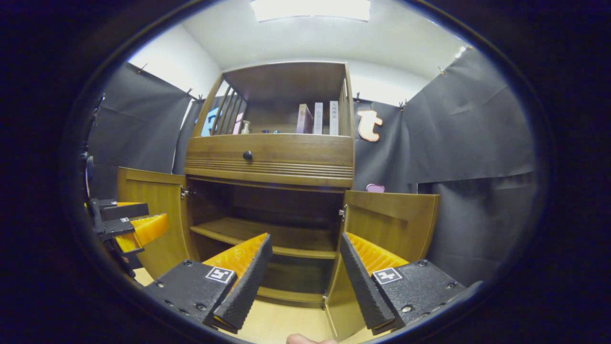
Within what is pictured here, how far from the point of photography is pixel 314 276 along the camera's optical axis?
561mm

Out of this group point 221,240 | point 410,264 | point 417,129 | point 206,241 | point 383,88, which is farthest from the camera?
point 383,88

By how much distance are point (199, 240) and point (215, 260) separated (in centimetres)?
56.1

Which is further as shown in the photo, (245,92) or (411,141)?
(411,141)

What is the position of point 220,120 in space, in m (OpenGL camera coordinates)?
(-0.417, 0.302, -0.612)

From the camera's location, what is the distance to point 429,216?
4.06 inches

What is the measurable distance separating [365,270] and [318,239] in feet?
1.504

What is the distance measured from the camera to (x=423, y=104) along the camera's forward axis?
721 mm

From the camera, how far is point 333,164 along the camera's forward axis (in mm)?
377

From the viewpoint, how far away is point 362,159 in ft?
3.264

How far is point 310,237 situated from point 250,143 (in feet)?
1.354

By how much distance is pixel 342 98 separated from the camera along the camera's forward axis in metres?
0.579

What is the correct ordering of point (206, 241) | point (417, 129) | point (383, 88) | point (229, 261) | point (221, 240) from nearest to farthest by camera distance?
point (229, 261), point (221, 240), point (206, 241), point (417, 129), point (383, 88)

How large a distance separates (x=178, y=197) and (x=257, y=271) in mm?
483

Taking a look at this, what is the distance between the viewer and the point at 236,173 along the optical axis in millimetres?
386

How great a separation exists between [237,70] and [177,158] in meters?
0.886

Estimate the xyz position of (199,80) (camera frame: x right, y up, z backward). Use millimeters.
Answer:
(-1003, 1015, -887)

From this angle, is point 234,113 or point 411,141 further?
point 411,141

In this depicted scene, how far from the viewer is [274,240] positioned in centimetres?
45.8

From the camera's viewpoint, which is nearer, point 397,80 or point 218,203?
point 218,203

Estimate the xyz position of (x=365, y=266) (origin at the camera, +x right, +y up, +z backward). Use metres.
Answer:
(0.041, -0.070, -0.081)

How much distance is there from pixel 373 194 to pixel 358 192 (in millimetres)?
64

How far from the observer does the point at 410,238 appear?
0.399 ft
